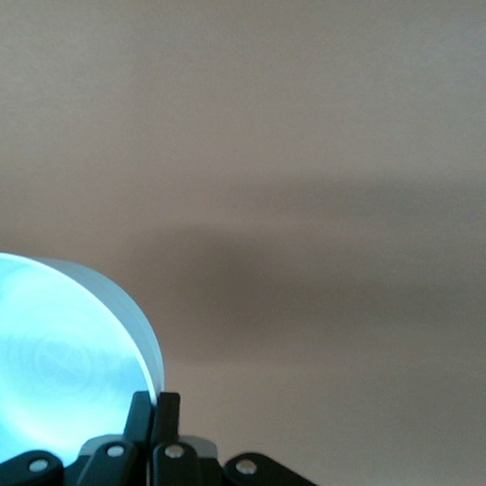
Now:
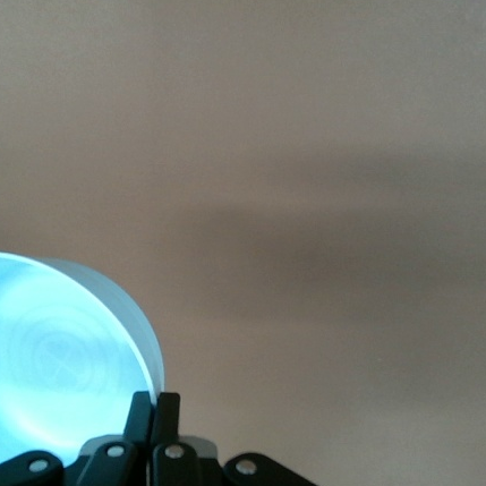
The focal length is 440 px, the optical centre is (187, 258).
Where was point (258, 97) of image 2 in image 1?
[262, 150]
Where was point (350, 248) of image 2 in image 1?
[374, 327]
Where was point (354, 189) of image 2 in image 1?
[378, 258]
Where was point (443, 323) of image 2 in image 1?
out of view
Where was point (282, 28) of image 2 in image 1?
[290, 69]
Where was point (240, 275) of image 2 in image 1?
[241, 359]
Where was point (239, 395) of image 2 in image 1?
out of view
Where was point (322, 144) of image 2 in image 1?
[339, 204]
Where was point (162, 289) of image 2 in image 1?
hidden
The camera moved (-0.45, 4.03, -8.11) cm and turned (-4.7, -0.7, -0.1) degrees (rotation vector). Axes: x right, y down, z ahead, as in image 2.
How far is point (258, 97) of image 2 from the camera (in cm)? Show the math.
Match in image 1: (262, 150)
Lens distortion: small
With the camera's turn undone = (262, 150) rotated by (4.7, 0.7, 0.1) degrees = (270, 111)
Disparity in y = 111 - 97 = 14 px
Pixels from centre = 111 - 258 = -147 px
Depth = (focal length * move down - pixels from centre * move ahead) / disparity = (440 * 4.03 - (-147) * (-8.11)) / 14 = (1773.2 - 1192.17) / 14 = 581.03 / 14 = 41.5 cm
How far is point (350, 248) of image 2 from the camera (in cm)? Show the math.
Match in image 1: (374, 327)
Lens distortion: small
With the camera's turn undone = (374, 327) rotated by (4.7, 0.7, 0.1) degrees = (378, 291)
Disparity in y = 291 - 248 = 43 px
Pixels from centre = 291 - 258 = 33 px
Depth = (focal length * move down - pixels from centre * move ahead) / disparity = (440 * 4.03 - 33 * (-8.11)) / 43 = (1773.2 - (-267.63)) / 43 = 2040.83 / 43 = 47.5 cm
